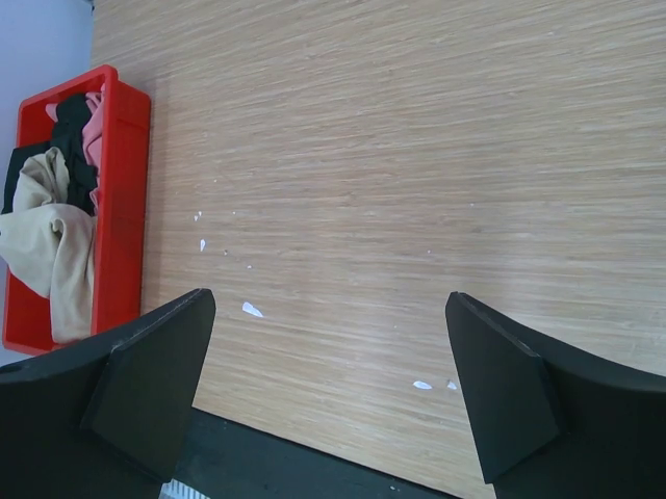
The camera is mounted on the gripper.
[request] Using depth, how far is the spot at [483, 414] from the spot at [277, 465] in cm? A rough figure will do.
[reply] 43 cm
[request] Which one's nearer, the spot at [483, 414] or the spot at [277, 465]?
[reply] the spot at [483, 414]
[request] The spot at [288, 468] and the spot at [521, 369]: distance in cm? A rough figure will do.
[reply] 45 cm
